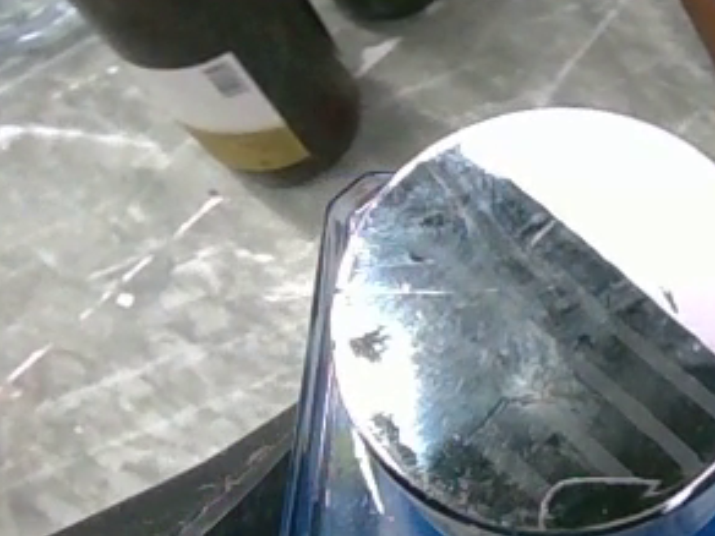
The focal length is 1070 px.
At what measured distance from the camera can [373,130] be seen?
515 mm

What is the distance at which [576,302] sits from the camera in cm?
7.9

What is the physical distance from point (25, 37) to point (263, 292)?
20.0 cm

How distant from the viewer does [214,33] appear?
0.414 meters

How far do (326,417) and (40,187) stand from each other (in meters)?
0.472

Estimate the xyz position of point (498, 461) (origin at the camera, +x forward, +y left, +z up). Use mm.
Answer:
(81, -11, -15)

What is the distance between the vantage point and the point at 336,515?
0.110m

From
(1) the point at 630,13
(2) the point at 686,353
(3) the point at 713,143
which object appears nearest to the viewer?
(2) the point at 686,353

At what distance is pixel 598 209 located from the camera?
0.080m

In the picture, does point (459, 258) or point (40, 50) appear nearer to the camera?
point (459, 258)

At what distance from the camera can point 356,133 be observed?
0.514 metres

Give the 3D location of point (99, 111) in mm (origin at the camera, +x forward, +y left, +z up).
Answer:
(571, 122, 77)

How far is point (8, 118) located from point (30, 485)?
19.1cm

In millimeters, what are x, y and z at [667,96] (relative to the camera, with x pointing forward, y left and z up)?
(472, -141, 79)

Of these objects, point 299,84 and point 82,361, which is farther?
point 82,361

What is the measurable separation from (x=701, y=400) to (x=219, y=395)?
422mm

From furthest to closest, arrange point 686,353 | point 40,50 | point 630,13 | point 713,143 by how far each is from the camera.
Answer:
point 40,50
point 630,13
point 713,143
point 686,353

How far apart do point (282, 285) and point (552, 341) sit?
1.383 ft

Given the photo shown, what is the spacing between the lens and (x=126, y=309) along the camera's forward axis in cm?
52.0

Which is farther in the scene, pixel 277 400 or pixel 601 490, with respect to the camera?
pixel 277 400

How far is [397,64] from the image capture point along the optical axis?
1.727ft

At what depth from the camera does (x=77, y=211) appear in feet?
1.805
